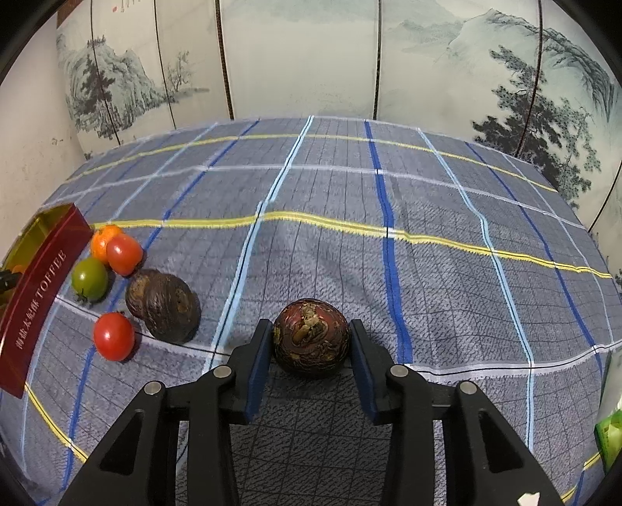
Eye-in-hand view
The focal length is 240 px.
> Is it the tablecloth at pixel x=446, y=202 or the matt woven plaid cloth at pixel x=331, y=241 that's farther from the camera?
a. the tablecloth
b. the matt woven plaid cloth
a.
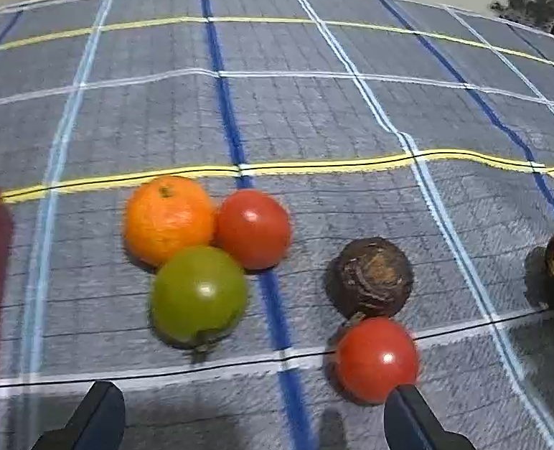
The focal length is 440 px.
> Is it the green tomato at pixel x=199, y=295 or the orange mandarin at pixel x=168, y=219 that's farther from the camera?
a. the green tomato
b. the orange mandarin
b.
